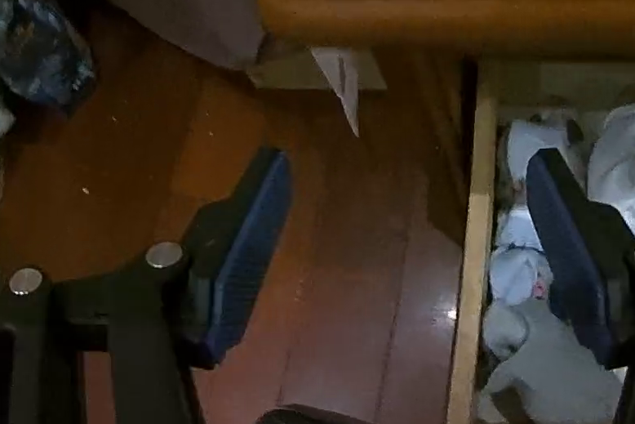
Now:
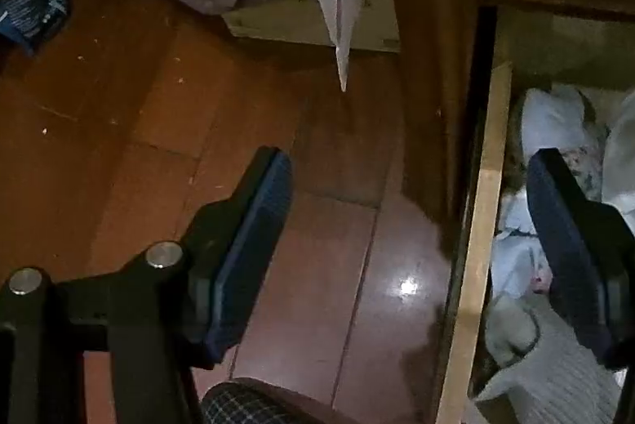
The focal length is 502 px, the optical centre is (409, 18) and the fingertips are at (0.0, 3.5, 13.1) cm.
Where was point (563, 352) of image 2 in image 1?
[563, 350]
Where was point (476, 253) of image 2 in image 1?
[471, 266]
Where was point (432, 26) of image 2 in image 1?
[415, 83]
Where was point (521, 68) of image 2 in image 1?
[507, 100]
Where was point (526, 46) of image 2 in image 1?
[512, 81]
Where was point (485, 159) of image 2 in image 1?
[474, 186]
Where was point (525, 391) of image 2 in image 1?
[525, 384]
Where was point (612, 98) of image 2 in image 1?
[596, 118]
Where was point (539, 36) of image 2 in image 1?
[527, 68]
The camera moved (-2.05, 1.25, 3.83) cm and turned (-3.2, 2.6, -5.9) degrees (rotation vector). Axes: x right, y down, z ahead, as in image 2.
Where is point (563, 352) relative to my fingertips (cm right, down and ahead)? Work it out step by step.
Same point in image 1: (563, 350)
Lens distortion: too large to triangulate
Depth ≈ 16.5 cm
Right of the camera ≈ 6.3 cm
Down from the camera ≈ 13.6 cm
From the fingertips = (right, down, depth) − fingertips = (6.3, 13.6, 16.5) − (0.0, 3.5, 13.1) = (6.3, 10.1, 3.4) cm
Between the fingers? no
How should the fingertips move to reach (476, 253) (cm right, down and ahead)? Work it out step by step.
Same point in image 1: (471, 266)
Lens distortion: noticeable, but triangulation still works here
Corrected for the turn = (471, 266) rotated by (3.2, -2.6, 5.9) degrees = (423, 235)
Shift in x = 423 − 476 = -53 px
Pixels from centre = 423 − 409 = 14 px
Depth = (focal length × move right − pixels from centre × move ahead) ÷ shift = (502 × (-2.05) − 14 × 3.83) ÷ (-53) = (-1029.1 − 53.62) ÷ (-53) = -1082.72 ÷ (-53) = 20.4 cm
Right of the camera ≈ 3.0 cm
Down from the camera ≈ 10.4 cm
From the fingertips = (right, down, depth) − fingertips = (3.0, 10.4, 20.4) − (0.0, 3.5, 13.1) = (3.0, 6.9, 7.3) cm
Between the fingers? no
